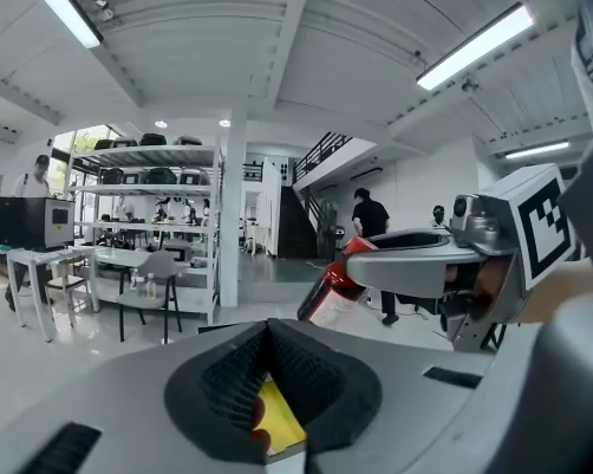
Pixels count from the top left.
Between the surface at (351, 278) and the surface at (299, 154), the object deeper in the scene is the surface at (299, 154).
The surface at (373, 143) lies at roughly 2.89 m from the camera.
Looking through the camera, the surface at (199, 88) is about 1.68 m away.
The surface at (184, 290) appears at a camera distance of 1.99 m.
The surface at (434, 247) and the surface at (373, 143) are 3.49 m apart.
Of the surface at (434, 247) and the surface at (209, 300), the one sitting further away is the surface at (209, 300).
